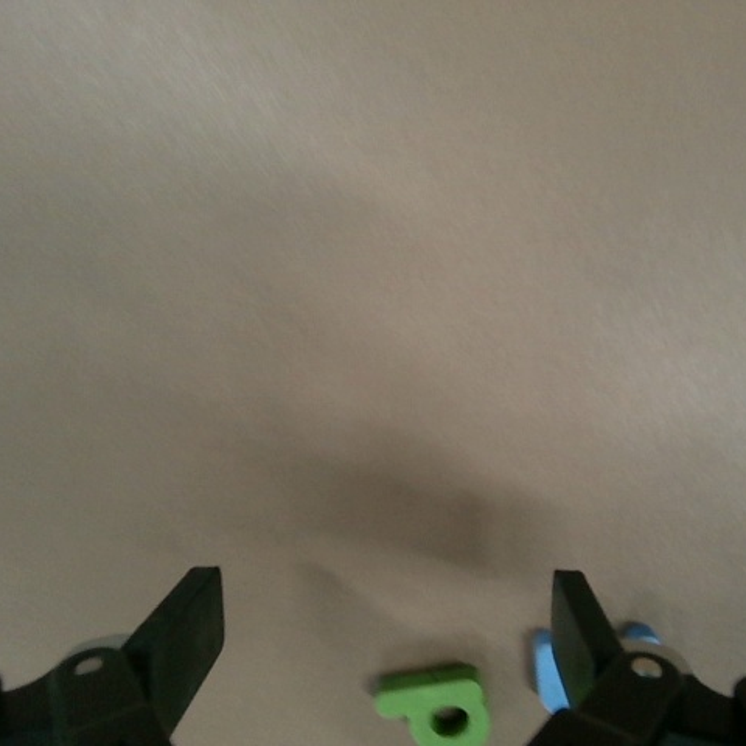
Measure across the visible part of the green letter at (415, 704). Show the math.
True span ≈ 3.3 cm
Edge pixels: (375, 704), (487, 704)
Apparent span = 487 − 375 = 112 px
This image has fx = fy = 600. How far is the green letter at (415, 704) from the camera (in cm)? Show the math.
Depth = focal length × true span / apparent span = 600 × 3.3 / 112 = 17.7 cm
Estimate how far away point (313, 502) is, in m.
0.176
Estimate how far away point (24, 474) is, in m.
0.178
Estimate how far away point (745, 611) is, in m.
0.176
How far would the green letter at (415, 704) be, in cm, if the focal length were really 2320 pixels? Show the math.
Depth = focal length × true span / apparent span = 2320 × 3.3 / 112 = 68.4 cm
